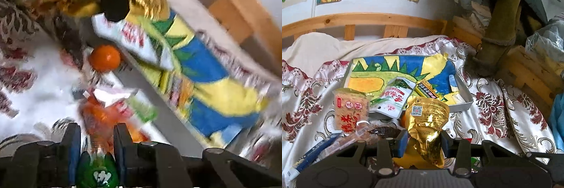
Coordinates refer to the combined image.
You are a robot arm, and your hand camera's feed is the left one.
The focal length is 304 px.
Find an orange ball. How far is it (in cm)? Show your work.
Location: (106, 58)
Edge pixels: (91, 66), (119, 51)
Size in the image = sqrt((119 - 91)^2 + (66 - 51)^2) = 32 px
True size ≈ 3.5 cm
Depth = focal length * true size / size in the image = 304 * 3.5 / 32 = 33.2 cm
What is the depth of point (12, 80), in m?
0.27
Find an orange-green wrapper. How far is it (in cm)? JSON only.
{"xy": [118, 106], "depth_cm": 29.3}
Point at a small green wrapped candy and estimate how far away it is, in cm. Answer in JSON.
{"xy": [98, 180], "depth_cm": 10.4}
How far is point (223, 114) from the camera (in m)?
0.45
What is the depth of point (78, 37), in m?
0.33
